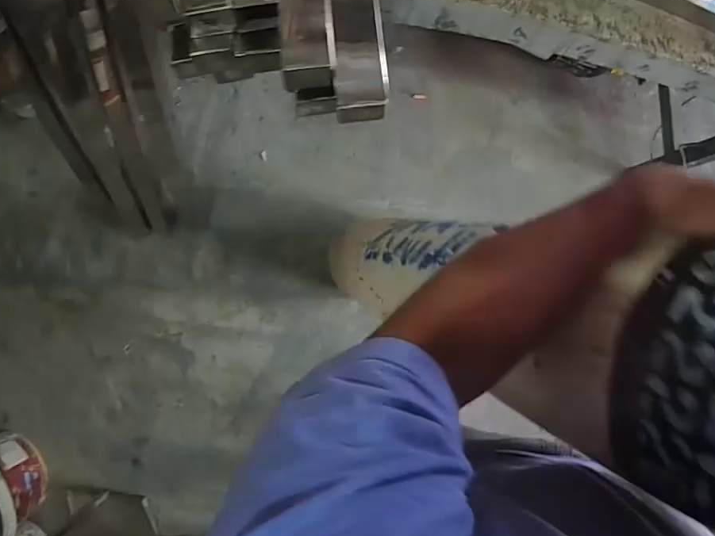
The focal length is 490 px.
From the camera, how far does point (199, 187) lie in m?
1.282

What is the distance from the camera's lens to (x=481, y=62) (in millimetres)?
1395

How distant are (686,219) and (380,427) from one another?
9.42 inches

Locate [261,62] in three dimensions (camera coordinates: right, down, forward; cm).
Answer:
(-11.6, -22.7, 50.9)

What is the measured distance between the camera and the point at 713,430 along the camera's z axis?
0.638ft

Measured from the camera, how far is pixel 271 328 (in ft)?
4.245

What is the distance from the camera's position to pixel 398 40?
1.350 metres

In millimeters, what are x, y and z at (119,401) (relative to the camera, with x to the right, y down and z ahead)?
(-687, 362, 1230)

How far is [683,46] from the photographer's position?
2.065 ft

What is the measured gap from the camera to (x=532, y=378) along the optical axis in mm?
369

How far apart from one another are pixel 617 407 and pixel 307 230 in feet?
3.667

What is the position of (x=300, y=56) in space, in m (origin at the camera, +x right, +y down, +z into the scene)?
(-0.062, -0.199, 0.435)

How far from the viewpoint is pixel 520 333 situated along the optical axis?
295mm

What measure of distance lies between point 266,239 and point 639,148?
1.198 m

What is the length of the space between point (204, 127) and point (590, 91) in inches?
48.30

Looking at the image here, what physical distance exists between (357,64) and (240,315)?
3.166 ft

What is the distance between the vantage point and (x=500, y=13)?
0.632 meters
